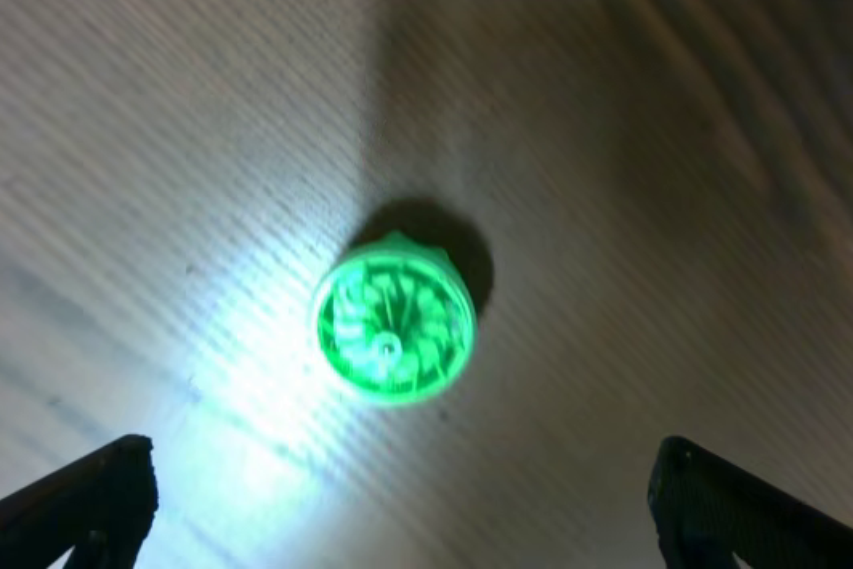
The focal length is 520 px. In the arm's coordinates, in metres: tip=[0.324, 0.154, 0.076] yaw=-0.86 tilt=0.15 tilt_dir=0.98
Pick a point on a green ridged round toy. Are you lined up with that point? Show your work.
Green ridged round toy: at (393, 303)
Spot straight below the gripper: (400, 325)
Error right in the image ≈ -0.002 m
Error up in the image ≈ 0.007 m
Image right, in the arm's axes = (cos(yaw), sin(yaw)) = (cos(-0.86), sin(-0.86)) = (0.652, -0.758)
Image up, in the arm's axes = (-sin(yaw), cos(yaw)) = (0.758, 0.652)
Move = error right × image right + error up × image up = -0.002 × (0.652, -0.758) + 0.007 × (0.758, 0.652) = (0.004, 0.006) m
Target = tip + move = (0.324, 0.154) + (0.004, 0.006) = (0.328, 0.160) m
Distance to move = √(0.004² + 0.006²) = 0.007 m
Lined up (within 0.02 m)? 0.007 < 0.02, so yes
